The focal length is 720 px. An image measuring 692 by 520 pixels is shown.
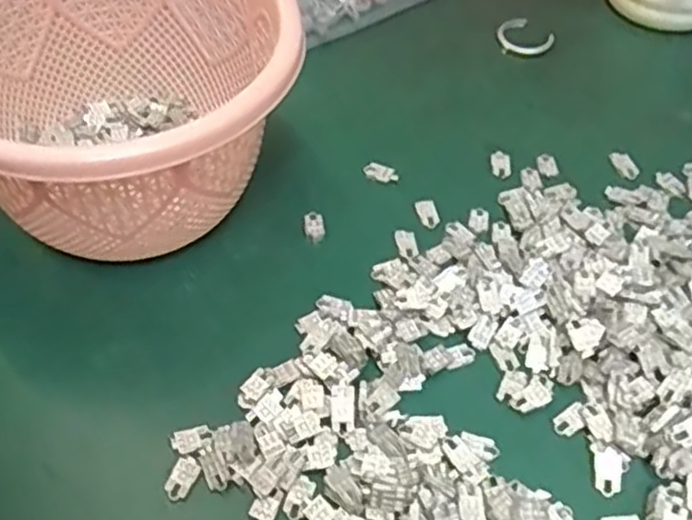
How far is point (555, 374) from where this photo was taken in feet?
0.924

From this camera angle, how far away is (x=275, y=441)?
0.252 meters

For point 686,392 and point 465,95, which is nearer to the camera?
point 686,392

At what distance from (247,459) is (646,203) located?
218mm

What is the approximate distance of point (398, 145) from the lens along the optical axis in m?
0.362

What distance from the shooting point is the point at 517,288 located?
29.9 cm

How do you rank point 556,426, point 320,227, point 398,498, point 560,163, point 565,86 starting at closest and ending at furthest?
point 398,498, point 556,426, point 320,227, point 560,163, point 565,86

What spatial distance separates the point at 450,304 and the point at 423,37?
0.639 ft

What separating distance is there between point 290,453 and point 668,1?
339 millimetres

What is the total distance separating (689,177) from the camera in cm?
35.9

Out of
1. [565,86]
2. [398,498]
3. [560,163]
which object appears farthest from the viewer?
[565,86]

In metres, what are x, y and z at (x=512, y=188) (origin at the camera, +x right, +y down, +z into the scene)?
(0.077, -0.033, 0.345)

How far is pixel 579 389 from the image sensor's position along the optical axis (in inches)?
10.97

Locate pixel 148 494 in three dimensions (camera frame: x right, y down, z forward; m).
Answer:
(-0.068, 0.081, 0.240)

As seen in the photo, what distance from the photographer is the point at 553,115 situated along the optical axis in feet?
1.256

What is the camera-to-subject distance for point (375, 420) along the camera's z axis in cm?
25.9

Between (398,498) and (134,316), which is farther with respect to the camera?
(134,316)

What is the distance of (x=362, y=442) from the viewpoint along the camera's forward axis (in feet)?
0.842

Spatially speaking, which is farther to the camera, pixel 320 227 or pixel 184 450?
pixel 320 227

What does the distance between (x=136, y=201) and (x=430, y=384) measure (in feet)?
0.424

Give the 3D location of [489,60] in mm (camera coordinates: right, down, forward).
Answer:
(79, -110, 411)

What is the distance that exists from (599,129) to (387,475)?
22.3 cm

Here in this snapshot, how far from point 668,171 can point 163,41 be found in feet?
0.817
